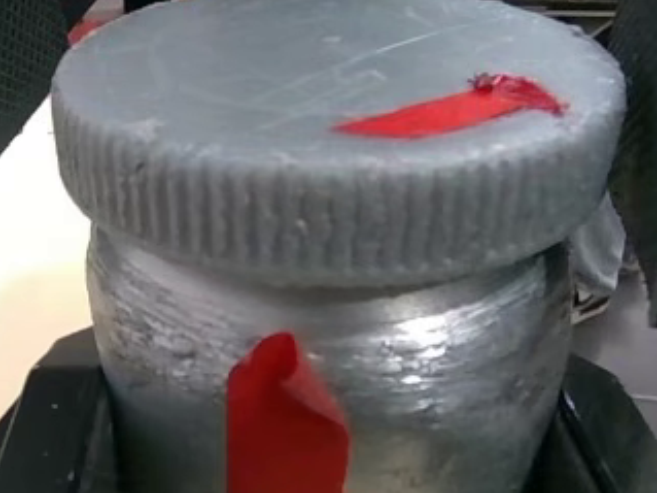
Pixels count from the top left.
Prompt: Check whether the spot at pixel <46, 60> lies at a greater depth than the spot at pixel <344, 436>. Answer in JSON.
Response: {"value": true}

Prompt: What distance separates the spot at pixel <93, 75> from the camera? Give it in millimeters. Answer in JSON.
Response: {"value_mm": 67}

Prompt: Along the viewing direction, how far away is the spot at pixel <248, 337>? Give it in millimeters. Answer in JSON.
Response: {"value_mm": 61}

